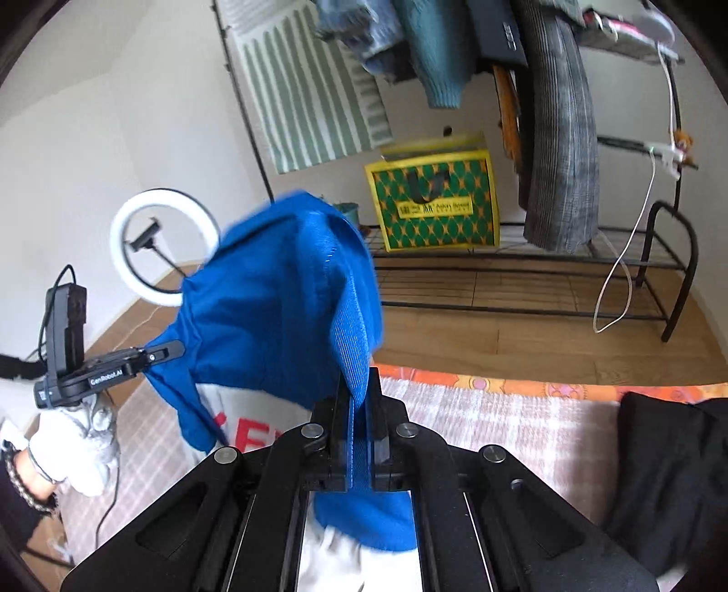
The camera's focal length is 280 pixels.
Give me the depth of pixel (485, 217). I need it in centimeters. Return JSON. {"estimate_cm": 62.8}
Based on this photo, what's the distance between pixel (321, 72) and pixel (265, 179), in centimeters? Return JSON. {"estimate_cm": 46.0}
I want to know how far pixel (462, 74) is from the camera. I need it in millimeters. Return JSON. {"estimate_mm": 346}
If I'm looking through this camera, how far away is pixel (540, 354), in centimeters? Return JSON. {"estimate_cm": 63.7}
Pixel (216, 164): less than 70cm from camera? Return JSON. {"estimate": false}
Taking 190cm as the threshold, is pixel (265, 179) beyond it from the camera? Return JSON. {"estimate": false}
